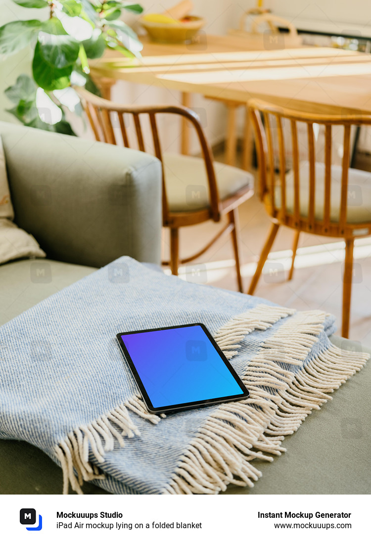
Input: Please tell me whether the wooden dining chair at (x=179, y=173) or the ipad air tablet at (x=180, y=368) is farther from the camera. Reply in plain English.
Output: Comparing the ipad air tablet at (x=180, y=368) and the wooden dining chair at (x=179, y=173), the more distant object is the wooden dining chair.
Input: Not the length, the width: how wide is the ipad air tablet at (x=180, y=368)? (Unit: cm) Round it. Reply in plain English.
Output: The ipad air tablet at (x=180, y=368) has a width of 20 cm.
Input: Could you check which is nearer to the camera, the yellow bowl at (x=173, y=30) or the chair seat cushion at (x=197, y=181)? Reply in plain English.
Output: Between the yellow bowl at (x=173, y=30) and the chair seat cushion at (x=197, y=181), the lens is nearest to the chair seat cushion.
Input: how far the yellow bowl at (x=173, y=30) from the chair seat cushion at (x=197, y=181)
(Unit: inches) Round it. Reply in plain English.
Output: The real-world distance between the yellow bowl at (x=173, y=30) and the chair seat cushion at (x=197, y=181) is approximately 32 in.
